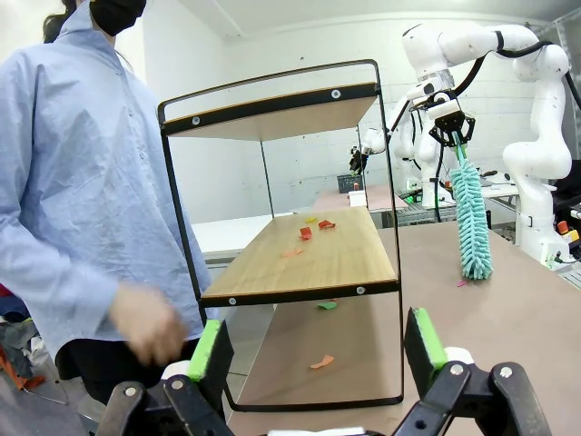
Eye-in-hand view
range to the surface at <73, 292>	343 mm
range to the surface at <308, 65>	3274 mm
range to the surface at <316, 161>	3474 mm
